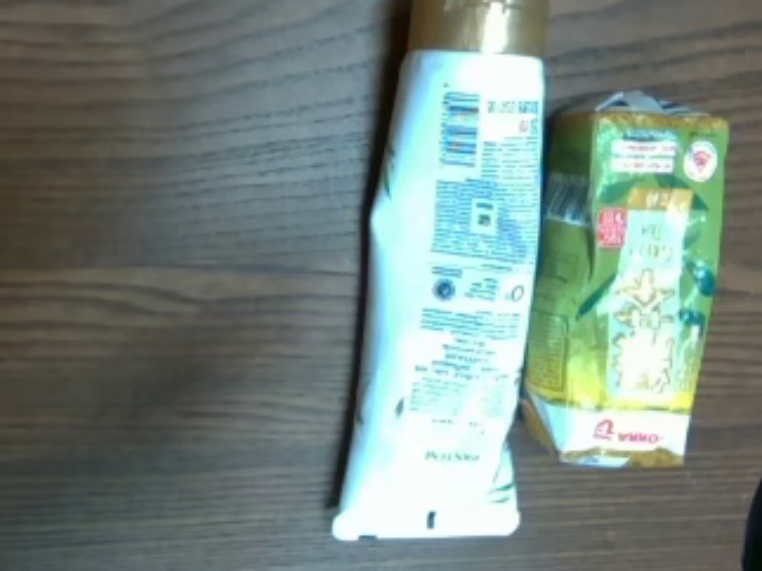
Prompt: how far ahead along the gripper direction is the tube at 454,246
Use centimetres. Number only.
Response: 17.0

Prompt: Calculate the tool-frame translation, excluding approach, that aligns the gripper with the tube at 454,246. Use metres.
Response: 0.043 to the right, 0.049 down

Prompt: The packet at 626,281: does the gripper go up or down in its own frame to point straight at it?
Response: down

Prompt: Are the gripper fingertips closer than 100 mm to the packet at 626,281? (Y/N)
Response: N

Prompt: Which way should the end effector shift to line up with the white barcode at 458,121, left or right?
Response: right

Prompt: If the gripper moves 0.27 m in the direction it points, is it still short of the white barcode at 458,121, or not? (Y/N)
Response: N

